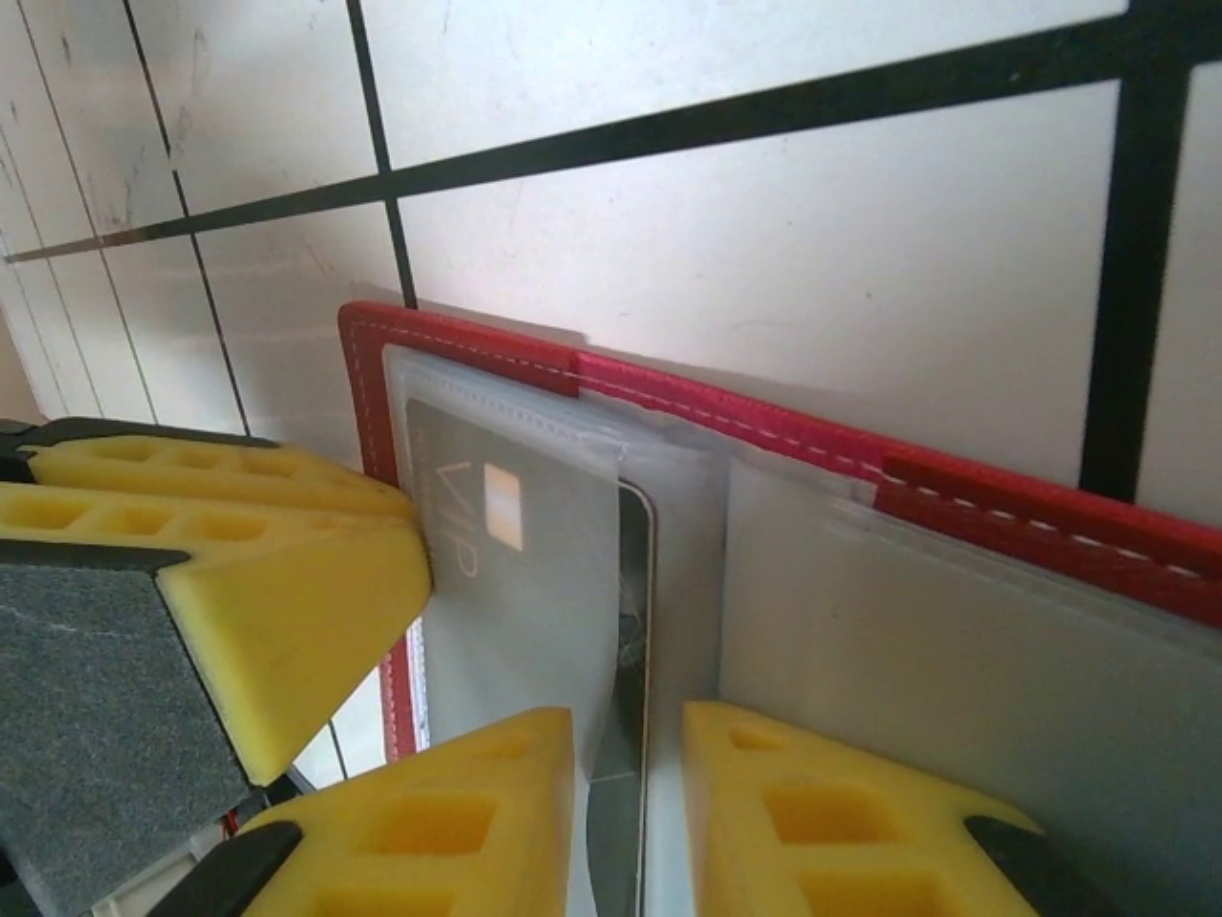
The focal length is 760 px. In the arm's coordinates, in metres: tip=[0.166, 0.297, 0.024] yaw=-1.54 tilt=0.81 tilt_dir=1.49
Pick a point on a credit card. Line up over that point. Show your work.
Credit card: at (518, 574)
Spot straight below the gripper: (636, 738)
Offset right in the image ~ -0.024 m
Offset up in the image ~ 0.014 m
Image right, in the arm's axes = (cos(yaw), sin(yaw)) = (cos(-1.54), sin(-1.54)) = (0.031, -1.000)
Image up, in the arm's axes = (-sin(yaw), cos(yaw)) = (1.000, 0.031)
Move = offset right * image right + offset up * image up = -0.024 * (0.031, -1.000) + 0.014 * (1.000, 0.031) = (0.013, 0.024) m
Target = tip + move = (0.166, 0.297) + (0.013, 0.024) = (0.179, 0.321) m
Distance to move = sqrt(0.013**2 + 0.024**2) = 0.027 m
Lined up already (within 0.02 m)? 0.027 >= 0.02, so no
